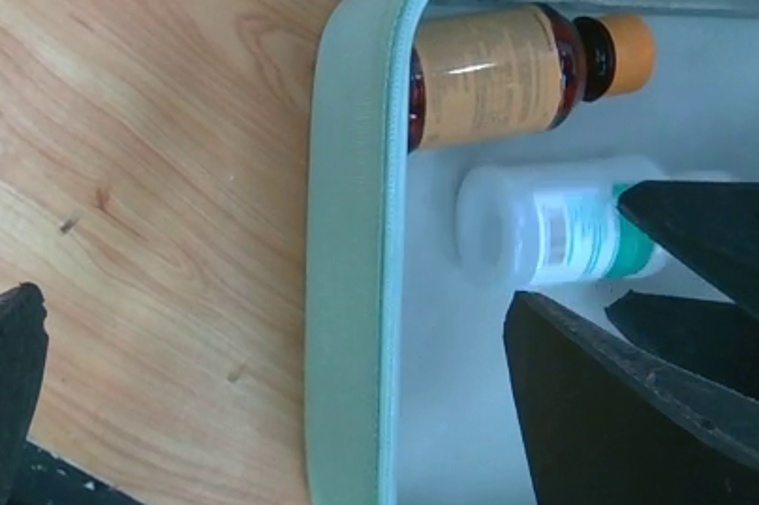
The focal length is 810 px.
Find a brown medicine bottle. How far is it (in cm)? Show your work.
Pixel: (508, 64)
Opposite edges: (517, 8), (537, 130)
Size in pixels = sqrt((537 - 517)^2 + (130 - 8)^2) = 124 px
True size: about 4.0 cm
Distance = focal length * true size / size in pixels = 810 * 4.0 / 124 = 26.1 cm
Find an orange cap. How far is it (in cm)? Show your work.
Pixel: (628, 29)
Opposite edges: (626, 15), (634, 90)
Size in pixels = sqrt((634 - 626)^2 + (90 - 15)^2) = 75 px
True size: about 2.6 cm
Distance = focal length * true size / size in pixels = 810 * 2.6 / 75 = 28.1 cm
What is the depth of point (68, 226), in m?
0.284
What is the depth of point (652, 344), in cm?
28.2
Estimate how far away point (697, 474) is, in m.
0.083
